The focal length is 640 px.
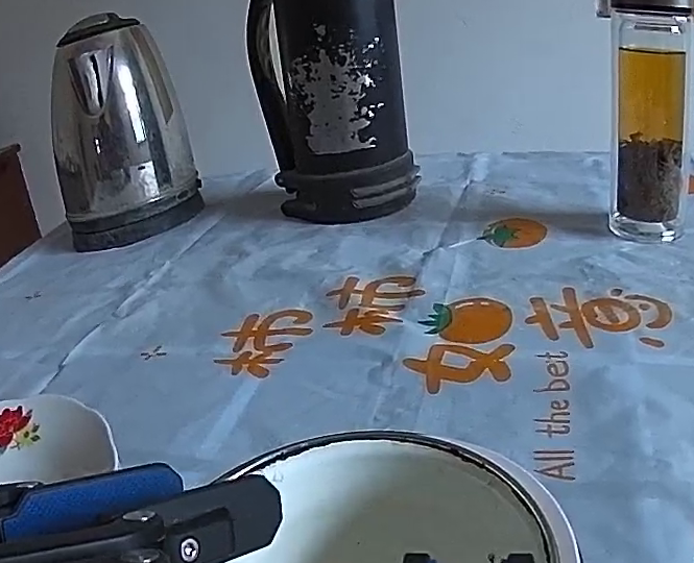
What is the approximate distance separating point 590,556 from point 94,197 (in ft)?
2.03

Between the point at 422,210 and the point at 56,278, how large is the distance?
37.5 centimetres

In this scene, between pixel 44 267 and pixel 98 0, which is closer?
pixel 44 267

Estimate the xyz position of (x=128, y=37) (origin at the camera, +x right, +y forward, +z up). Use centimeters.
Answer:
(-23.8, 62.7, 26.7)

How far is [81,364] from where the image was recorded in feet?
1.42

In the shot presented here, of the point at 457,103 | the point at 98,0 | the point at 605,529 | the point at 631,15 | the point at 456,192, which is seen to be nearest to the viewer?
the point at 605,529

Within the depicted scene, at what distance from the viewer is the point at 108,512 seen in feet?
0.54

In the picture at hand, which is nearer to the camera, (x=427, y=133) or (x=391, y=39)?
(x=391, y=39)

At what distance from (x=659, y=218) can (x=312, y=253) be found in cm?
28.4

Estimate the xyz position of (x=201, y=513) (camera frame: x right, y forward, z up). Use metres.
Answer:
(-0.033, 0.132, -0.049)

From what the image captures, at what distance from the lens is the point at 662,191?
46.3 centimetres

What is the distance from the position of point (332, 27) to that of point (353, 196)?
156 millimetres

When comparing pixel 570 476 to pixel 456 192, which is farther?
pixel 456 192

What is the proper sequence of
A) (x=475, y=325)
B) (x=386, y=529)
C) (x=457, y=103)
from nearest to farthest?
(x=386, y=529) < (x=475, y=325) < (x=457, y=103)

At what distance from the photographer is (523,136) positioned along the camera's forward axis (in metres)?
1.80

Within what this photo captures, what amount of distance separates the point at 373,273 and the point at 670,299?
0.701 ft

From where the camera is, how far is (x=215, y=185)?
81.6cm

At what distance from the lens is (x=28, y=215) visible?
2463mm

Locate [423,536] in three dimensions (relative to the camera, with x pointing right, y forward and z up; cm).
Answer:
(2.0, 16.8, -7.1)

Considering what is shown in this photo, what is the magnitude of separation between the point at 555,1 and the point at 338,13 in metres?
1.34

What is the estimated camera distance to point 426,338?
0.38 meters

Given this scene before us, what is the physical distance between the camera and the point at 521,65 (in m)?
1.71

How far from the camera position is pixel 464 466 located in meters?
0.17
